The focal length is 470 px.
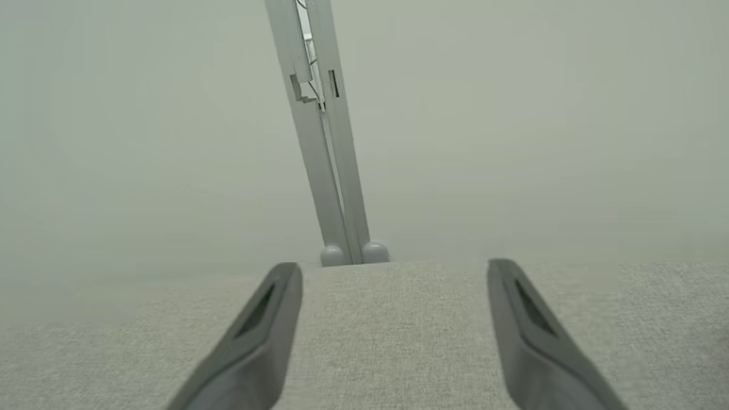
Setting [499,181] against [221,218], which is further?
[221,218]

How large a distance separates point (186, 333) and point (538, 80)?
50.7cm

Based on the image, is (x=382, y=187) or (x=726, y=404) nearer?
(x=726, y=404)

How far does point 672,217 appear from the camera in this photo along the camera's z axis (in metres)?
0.65

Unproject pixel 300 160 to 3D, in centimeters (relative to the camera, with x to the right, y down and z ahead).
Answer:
(-9.3, -6.4, 68.5)

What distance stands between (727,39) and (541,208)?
0.30 meters

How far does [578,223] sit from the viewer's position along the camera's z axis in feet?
2.20

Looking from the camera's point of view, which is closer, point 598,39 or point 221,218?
point 598,39

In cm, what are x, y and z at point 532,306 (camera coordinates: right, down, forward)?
(3.3, 2.0, 9.0)

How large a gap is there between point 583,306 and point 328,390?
0.18 m

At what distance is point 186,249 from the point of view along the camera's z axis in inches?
30.46

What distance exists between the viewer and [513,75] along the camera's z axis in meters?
0.60

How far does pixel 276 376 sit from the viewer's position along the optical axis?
86mm

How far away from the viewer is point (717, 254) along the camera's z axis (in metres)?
0.36

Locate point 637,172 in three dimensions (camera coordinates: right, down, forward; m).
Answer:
(0.374, -0.045, 0.630)

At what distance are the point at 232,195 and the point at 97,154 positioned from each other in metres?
0.21

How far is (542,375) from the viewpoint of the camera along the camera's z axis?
0.08 metres

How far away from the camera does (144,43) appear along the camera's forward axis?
2.114 ft

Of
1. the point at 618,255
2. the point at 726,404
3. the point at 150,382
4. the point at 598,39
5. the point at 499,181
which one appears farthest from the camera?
the point at 499,181

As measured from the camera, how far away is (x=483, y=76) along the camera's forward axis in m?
0.61

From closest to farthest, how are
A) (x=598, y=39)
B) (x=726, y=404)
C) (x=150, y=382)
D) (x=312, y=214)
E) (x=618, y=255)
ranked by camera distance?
1. (x=726, y=404)
2. (x=150, y=382)
3. (x=618, y=255)
4. (x=598, y=39)
5. (x=312, y=214)

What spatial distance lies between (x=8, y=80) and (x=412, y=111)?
1.944ft
